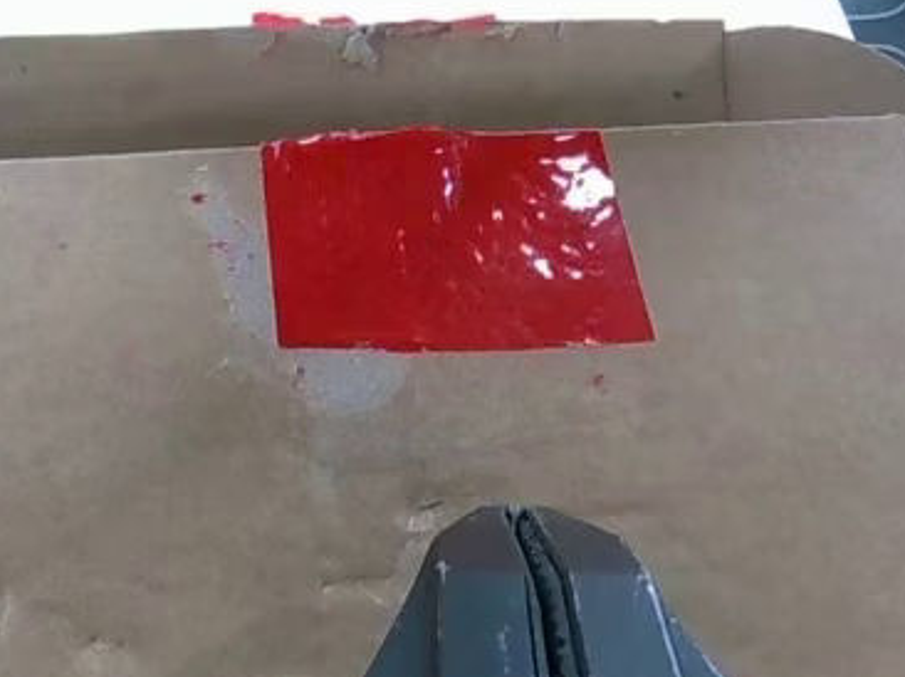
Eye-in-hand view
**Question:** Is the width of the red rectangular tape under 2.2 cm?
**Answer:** no

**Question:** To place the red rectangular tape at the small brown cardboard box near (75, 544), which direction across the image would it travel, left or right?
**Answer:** left

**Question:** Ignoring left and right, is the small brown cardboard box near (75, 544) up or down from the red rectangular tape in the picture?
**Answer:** down

